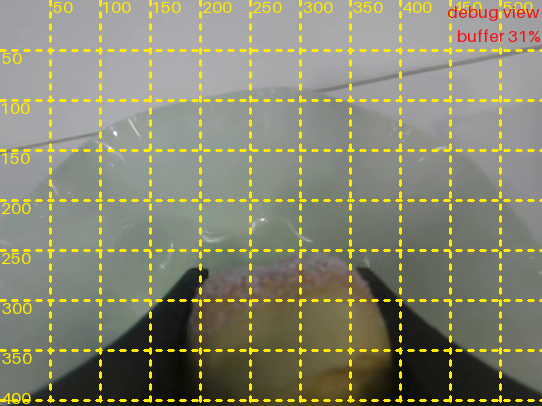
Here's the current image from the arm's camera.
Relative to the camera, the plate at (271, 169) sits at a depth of 19.3 cm.
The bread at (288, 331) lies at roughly 7.9 cm from the camera.
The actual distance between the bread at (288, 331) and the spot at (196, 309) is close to 2.4 cm.
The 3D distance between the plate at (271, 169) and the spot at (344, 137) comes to 3.6 cm.
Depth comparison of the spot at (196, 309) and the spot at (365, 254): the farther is the spot at (365, 254).
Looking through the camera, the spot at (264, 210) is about 20.3 cm away.
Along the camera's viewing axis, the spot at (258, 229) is 20.4 cm out.
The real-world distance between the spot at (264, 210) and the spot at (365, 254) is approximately 5.2 cm.
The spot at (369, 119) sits 18.4 cm from the camera.
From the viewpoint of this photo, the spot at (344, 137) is 18.6 cm away.
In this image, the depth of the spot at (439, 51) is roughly 26.7 cm.
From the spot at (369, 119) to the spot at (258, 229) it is 7.4 cm.
